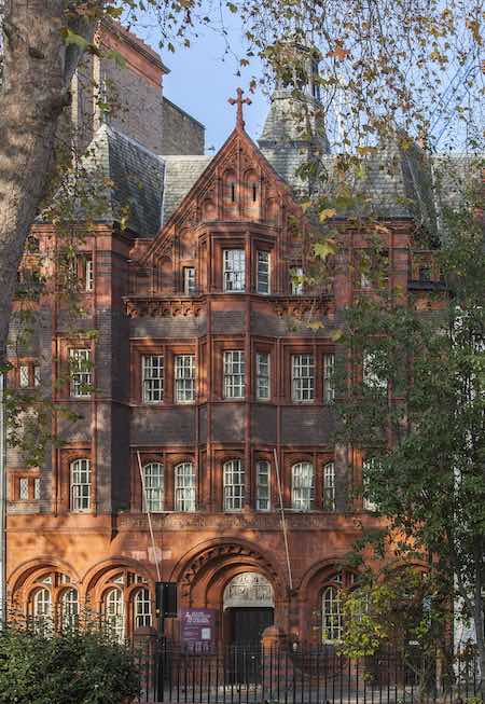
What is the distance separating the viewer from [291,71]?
21.7m

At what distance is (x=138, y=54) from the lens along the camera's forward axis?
64.9m

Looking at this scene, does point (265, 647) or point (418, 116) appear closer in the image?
point (418, 116)

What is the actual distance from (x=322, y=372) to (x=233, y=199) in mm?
5799

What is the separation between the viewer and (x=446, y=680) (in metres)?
37.7

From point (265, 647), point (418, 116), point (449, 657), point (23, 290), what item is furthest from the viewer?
point (265, 647)

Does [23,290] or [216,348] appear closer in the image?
[23,290]

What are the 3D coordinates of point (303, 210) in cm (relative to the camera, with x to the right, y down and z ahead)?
(69, -161, 2036)

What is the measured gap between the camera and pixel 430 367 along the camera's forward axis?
122 ft

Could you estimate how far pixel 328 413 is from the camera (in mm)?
52469

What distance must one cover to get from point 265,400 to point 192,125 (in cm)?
2082

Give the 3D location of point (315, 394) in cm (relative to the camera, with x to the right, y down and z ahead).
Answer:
(215, 124, 5269)

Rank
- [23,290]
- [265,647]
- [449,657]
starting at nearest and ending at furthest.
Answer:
[23,290] → [449,657] → [265,647]

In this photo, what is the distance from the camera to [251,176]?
53.5 meters

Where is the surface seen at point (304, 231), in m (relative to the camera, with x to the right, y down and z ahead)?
(0.75, -1.46, 21.66)

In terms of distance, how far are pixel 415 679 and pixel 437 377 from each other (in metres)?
11.2

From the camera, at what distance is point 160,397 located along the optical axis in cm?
5319

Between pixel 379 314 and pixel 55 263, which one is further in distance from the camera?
pixel 379 314

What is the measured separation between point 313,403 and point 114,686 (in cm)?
2490

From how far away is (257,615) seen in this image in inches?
2060

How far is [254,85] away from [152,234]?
110ft

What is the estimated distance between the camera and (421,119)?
903 inches

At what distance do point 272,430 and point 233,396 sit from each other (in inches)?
60.0
